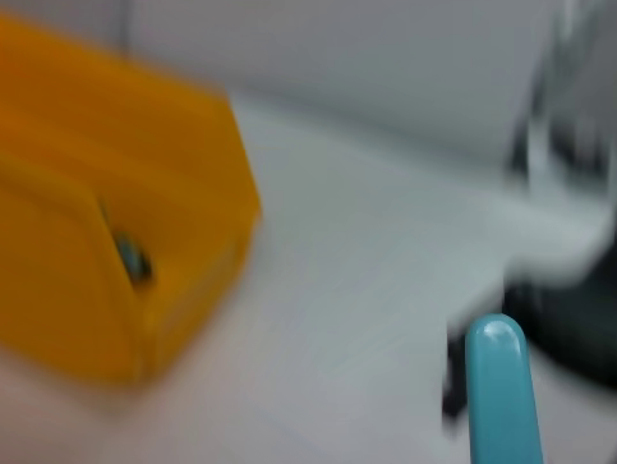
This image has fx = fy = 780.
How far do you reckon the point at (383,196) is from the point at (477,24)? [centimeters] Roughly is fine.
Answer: 18 cm
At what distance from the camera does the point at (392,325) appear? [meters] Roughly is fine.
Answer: 0.56 m
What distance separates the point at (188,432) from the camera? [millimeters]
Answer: 420 mm
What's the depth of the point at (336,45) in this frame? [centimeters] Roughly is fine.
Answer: 74 cm
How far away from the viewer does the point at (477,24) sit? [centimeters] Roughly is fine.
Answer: 71 cm
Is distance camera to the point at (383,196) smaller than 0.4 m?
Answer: no
